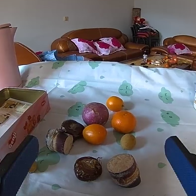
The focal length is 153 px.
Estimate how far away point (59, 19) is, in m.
2.666
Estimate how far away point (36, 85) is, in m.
0.492
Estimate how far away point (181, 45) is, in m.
3.070
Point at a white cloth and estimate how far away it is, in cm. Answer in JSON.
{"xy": [156, 141], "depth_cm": 25.7}
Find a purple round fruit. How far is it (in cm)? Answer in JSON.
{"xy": [95, 113], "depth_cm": 27.7}
